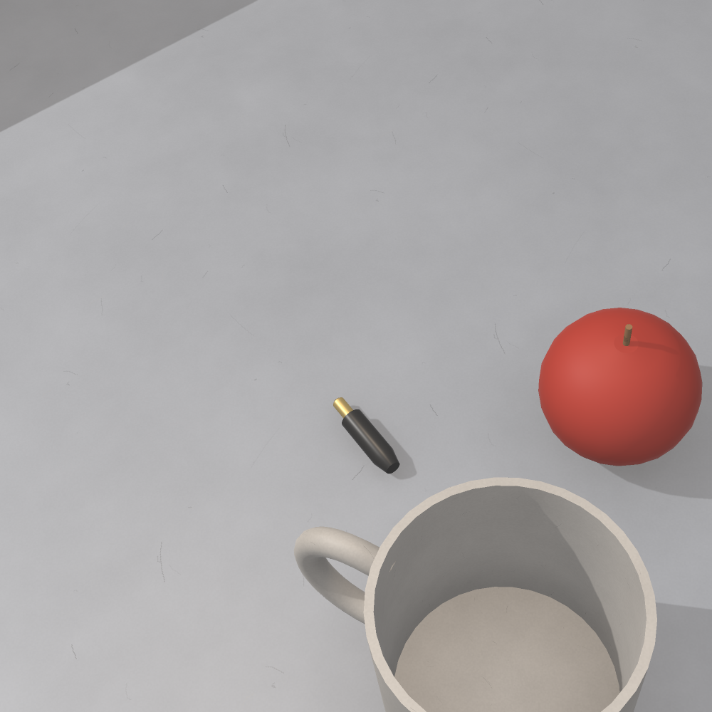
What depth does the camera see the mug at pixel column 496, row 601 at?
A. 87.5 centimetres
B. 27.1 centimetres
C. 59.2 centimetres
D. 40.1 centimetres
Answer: D.
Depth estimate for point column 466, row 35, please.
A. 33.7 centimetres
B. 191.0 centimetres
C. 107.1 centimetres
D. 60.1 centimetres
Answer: D.
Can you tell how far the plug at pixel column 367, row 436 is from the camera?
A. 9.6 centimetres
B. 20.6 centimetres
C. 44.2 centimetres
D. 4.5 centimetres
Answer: C.
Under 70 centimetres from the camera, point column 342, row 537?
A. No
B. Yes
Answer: B.
